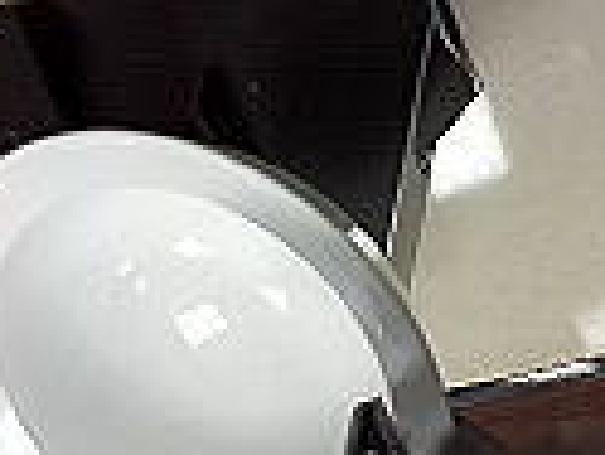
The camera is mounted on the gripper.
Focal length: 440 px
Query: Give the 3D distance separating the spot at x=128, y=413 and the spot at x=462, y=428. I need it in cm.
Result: 13.0 centimeters
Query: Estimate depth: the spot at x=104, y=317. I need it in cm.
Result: 17.7 centimeters
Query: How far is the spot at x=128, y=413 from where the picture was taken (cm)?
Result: 18.1 centimeters
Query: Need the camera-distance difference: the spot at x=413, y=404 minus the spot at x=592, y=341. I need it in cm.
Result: -57.0 centimeters
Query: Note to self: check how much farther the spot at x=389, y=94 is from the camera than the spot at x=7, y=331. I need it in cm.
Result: 21.2 centimeters
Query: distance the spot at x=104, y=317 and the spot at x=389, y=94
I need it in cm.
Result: 30.1 centimeters
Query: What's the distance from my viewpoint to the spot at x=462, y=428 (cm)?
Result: 12.3 centimeters
